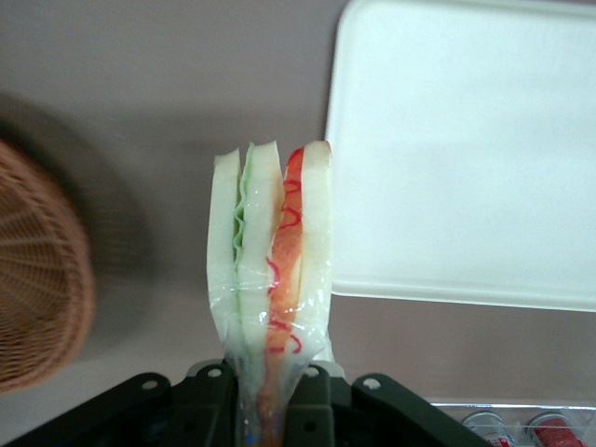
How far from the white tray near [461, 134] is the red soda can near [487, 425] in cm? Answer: Around 37.5 cm.
